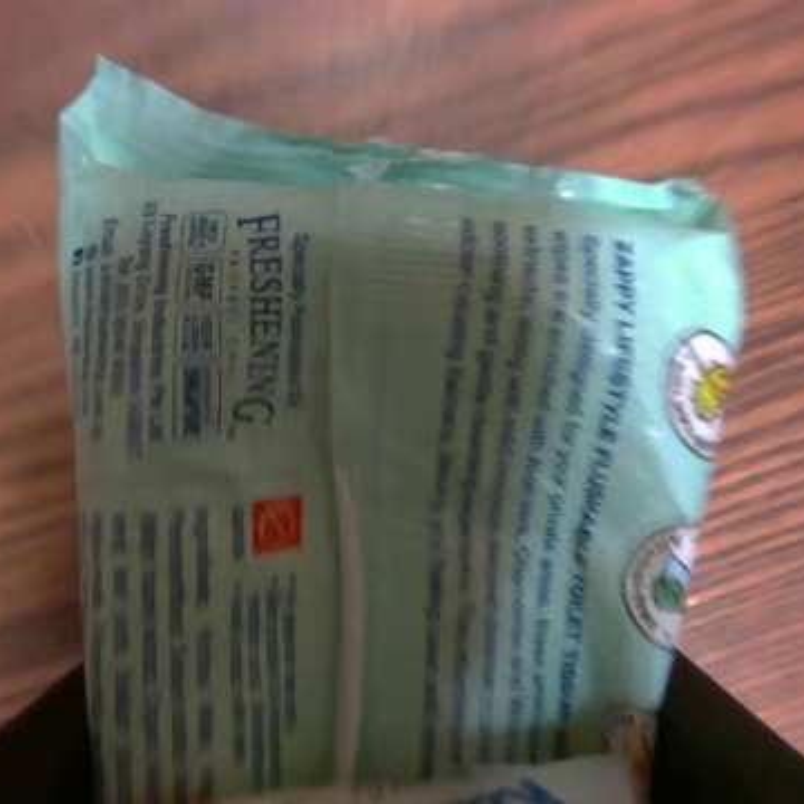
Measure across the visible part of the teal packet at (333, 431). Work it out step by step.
Physical size ≈ 6.5 cm
Edges: (77, 431), (720, 431)
Size in the image = 720 − 77 = 643 px
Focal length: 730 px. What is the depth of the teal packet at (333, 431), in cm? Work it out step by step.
Distance = focal length × physical size / size in the image = 730 × 6.5 / 643 = 7.4 cm
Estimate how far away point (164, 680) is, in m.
0.069
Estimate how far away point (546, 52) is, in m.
0.110
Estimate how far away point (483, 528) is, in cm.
7.1
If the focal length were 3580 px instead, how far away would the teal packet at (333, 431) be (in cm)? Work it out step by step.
Distance = focal length × physical size / size in the image = 3580 × 6.5 / 643 = 36.2 cm
